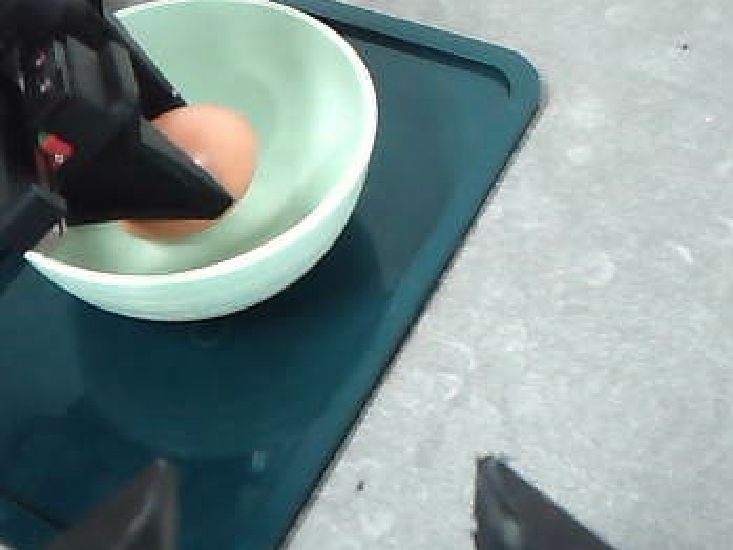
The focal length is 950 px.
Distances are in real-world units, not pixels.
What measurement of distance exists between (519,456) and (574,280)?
0.240ft

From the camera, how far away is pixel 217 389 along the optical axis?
0.321 meters

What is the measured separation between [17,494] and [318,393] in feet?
0.334

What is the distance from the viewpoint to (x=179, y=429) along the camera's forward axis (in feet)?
1.027

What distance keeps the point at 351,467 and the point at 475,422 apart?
43 mm

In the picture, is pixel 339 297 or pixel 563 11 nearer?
pixel 339 297

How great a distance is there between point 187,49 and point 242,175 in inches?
2.37

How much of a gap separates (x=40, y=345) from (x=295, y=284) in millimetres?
93

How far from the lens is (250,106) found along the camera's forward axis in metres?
0.358

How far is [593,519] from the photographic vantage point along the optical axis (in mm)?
293

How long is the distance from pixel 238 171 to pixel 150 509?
0.226 metres

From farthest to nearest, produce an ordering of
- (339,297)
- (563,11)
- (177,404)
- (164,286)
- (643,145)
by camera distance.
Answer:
(563,11)
(643,145)
(339,297)
(177,404)
(164,286)

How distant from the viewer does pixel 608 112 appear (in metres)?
0.393

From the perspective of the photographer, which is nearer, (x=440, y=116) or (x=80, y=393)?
(x=80, y=393)

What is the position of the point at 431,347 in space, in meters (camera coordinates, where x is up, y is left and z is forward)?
(-0.025, -0.023, 0.332)

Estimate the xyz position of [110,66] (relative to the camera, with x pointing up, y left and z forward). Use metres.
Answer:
(0.061, 0.075, 0.276)

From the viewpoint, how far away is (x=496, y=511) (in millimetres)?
110

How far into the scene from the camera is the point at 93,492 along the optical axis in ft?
0.988

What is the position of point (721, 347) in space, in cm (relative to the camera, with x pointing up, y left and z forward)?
(-2.4, -11.9, 32.6)

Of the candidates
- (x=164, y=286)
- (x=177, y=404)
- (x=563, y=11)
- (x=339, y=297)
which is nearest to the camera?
(x=164, y=286)

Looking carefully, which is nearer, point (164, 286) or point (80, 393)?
point (164, 286)

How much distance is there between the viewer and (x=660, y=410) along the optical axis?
0.313 m

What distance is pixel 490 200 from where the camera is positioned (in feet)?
1.212
